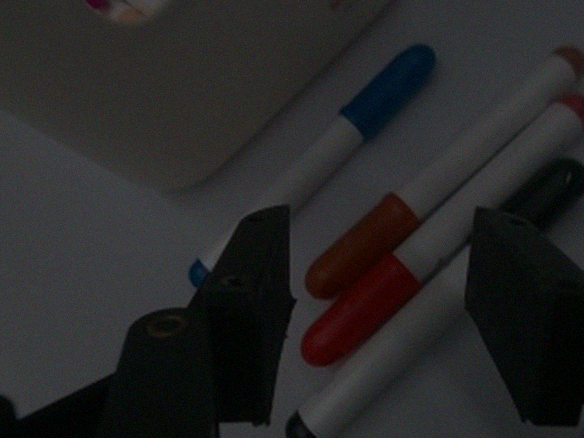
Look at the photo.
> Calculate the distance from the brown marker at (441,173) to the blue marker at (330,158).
4.5 centimeters.
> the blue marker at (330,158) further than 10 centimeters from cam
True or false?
True.
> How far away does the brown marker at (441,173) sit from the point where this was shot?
17.2 centimeters.
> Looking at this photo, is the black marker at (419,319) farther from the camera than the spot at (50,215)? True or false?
False.
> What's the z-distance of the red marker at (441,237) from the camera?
16.5 centimeters.
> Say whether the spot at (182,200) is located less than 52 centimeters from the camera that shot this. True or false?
True.
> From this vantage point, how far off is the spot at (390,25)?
21.8 centimeters.
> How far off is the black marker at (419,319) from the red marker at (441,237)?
3.0 centimeters.
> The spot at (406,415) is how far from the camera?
16.1 centimeters.
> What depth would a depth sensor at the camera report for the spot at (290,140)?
21.6 centimeters.
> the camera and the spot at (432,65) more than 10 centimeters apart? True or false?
True.
